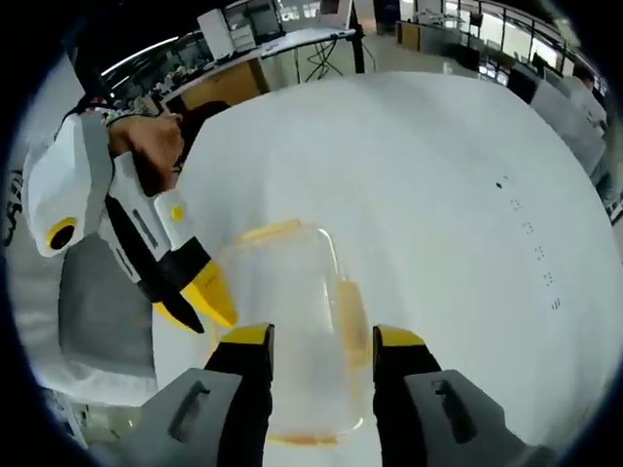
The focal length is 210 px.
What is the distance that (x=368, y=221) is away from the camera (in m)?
0.240

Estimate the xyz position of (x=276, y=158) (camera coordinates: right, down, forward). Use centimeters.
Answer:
(-7.1, -13.2, 32.4)

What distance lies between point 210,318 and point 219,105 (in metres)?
1.462

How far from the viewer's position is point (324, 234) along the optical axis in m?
0.243

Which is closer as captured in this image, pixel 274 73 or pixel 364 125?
pixel 364 125

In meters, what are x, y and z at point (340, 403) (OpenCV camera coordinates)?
(0.021, 0.166, 0.155)

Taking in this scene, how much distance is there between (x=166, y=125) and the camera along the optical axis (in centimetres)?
10.0

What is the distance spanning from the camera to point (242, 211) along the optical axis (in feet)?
0.934

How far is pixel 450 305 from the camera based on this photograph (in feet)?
0.585

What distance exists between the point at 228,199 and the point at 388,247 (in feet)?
0.812

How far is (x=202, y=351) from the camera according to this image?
0.657 feet

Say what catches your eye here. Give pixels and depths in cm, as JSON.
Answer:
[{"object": "container", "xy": [297, 330], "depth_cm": 19.9}]

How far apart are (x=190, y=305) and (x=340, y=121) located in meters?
0.377

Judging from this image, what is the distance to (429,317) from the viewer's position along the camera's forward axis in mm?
178

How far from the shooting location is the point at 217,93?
136.4cm

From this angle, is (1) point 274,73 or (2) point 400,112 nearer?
(2) point 400,112

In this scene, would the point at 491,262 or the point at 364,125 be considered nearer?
the point at 491,262

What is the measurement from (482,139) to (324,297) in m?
0.412
